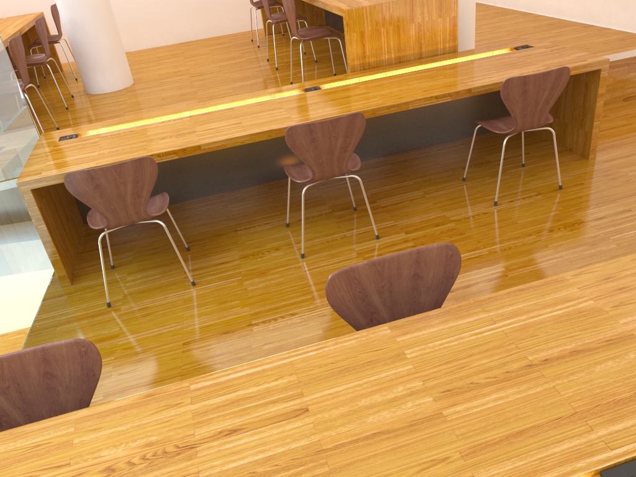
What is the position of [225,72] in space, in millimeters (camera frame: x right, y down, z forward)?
(-832, -1498, 4967)

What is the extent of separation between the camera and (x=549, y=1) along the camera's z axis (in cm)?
531

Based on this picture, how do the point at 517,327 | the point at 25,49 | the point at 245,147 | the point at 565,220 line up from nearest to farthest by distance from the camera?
the point at 517,327
the point at 565,220
the point at 245,147
the point at 25,49

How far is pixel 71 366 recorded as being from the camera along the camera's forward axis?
4.42 feet

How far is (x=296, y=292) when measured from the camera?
2568mm

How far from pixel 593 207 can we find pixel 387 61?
5.10ft

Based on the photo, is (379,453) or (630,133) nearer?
(379,453)

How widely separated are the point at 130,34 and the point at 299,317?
5.26 meters

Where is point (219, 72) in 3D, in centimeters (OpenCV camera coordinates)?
(-89, -151, 500)

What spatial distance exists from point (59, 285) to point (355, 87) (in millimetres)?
1957

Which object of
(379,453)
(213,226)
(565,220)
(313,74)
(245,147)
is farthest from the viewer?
(313,74)

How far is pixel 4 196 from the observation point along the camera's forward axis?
2573mm

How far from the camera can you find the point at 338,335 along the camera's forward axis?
2.27m

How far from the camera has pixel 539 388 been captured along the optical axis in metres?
1.14

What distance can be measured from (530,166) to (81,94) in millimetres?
3825

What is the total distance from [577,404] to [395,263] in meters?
0.56

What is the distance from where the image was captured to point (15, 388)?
1339 mm

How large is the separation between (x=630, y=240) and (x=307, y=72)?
9.51 ft

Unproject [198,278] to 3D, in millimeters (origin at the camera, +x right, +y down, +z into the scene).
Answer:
(-603, 202, 2776)

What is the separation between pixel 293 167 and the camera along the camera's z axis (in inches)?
113

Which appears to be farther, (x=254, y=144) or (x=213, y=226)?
(x=254, y=144)

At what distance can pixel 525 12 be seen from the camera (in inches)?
223

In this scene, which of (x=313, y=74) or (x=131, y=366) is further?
(x=313, y=74)
